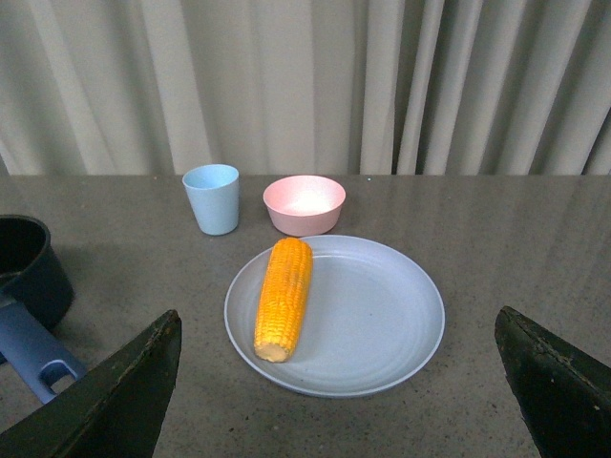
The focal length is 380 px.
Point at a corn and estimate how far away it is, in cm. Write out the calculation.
Pixel: (284, 297)
Edges: (260, 295), (306, 304)
Size in the image = sqrt((306 - 260)**2 + (304 - 295)**2) = 47 px
True size ~ 4.8 cm
Distance from the camera = focal length * true size / size in the image = 380 * 4.8 / 47 = 38.8 cm
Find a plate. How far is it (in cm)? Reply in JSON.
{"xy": [372, 316], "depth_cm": 40.9}
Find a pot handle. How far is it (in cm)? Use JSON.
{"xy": [33, 348], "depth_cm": 27.5}
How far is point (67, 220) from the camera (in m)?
0.594
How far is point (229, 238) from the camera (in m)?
0.547
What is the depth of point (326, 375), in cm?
35.0
